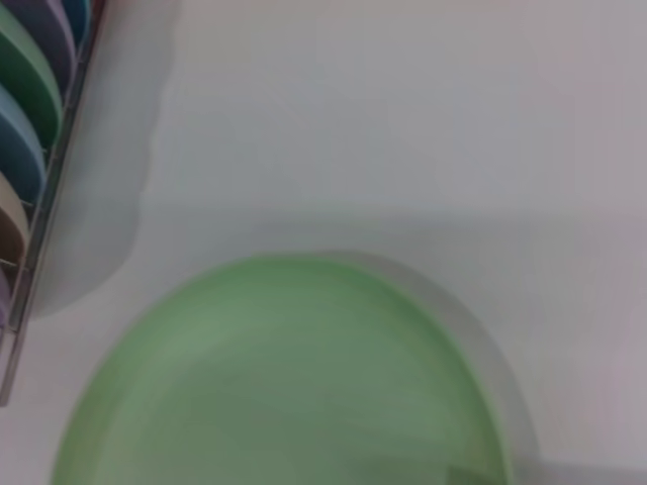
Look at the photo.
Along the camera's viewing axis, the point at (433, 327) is 244 mm out.
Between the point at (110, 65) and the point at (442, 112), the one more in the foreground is the point at (442, 112).
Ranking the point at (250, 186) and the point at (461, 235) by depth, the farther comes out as the point at (250, 186).
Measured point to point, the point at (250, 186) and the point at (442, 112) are 104 mm apart.
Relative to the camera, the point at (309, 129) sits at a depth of 317 mm.
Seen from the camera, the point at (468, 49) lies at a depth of 297 mm.
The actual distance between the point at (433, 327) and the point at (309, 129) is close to 129 mm.
